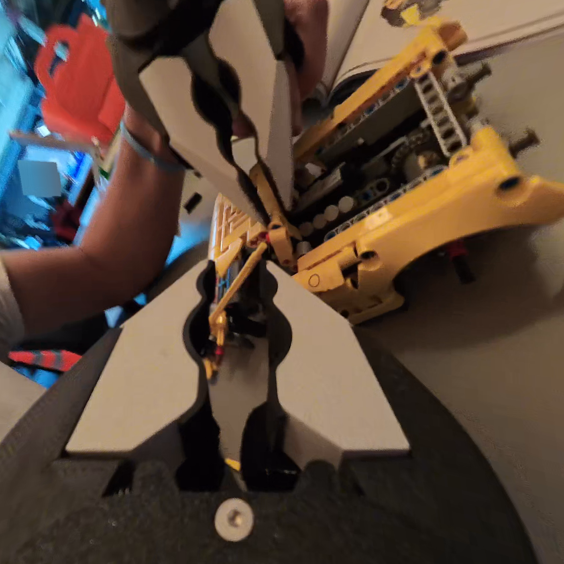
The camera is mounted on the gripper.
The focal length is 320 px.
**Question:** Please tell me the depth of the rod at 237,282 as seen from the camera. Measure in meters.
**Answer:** Somewhere near 0.162 m.

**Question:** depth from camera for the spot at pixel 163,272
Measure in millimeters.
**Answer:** Somewhere near 431 mm.

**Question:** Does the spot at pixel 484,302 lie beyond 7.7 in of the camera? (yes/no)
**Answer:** no

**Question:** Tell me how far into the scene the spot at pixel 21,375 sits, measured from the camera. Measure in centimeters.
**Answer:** Estimated at 29.2 cm.

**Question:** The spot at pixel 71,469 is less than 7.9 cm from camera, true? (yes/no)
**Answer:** yes

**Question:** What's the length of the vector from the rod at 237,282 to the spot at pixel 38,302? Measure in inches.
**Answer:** Close to 11.8 in.

